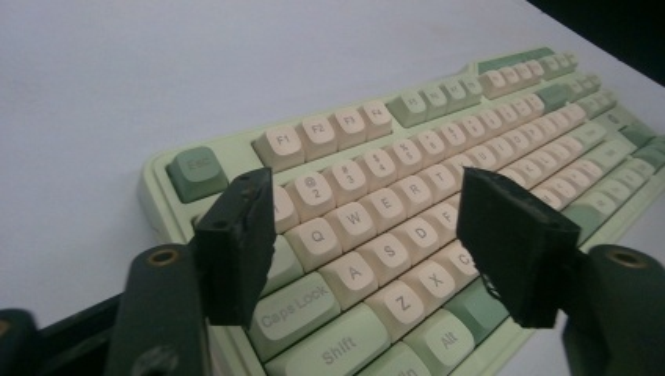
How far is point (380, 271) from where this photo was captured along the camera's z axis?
131mm

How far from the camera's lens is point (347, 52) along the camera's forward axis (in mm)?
285

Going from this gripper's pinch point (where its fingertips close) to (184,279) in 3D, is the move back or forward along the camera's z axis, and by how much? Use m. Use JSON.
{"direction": "back", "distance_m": 0.048}

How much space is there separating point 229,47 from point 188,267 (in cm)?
22.1

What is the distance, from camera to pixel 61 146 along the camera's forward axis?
0.16 m

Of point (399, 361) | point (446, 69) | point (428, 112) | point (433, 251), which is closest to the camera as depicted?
point (399, 361)

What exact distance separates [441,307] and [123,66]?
224 millimetres

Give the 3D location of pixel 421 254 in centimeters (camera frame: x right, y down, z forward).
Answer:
(3.7, 2.8, 14.2)

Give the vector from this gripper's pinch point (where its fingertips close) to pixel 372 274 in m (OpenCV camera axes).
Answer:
(0.005, 0.031, 0.017)

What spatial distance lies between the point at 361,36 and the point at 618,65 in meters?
0.36

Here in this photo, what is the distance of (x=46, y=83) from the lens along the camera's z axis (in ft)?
0.61

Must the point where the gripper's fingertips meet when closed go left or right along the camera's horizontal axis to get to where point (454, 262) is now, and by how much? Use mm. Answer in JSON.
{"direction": "right", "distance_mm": 41}

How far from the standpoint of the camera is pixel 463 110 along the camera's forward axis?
0.22 m

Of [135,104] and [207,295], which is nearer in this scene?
[207,295]

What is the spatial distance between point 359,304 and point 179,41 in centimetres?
22.0

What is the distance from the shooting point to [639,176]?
22.2 centimetres

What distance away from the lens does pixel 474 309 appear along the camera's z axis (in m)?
0.13

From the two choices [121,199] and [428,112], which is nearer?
[121,199]

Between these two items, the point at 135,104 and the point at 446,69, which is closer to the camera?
the point at 135,104

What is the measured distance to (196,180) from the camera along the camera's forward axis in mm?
127

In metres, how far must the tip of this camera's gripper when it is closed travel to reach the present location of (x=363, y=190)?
0.04

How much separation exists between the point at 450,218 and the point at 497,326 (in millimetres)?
48

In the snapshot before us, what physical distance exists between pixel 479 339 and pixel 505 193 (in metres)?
0.07

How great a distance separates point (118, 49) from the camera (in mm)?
217

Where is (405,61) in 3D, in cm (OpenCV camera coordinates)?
(6.4, -11.2, 30.1)

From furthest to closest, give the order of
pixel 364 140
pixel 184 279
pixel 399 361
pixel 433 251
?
pixel 364 140, pixel 433 251, pixel 399 361, pixel 184 279

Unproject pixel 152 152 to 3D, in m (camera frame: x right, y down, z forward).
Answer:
(-0.093, -0.018, 0.175)
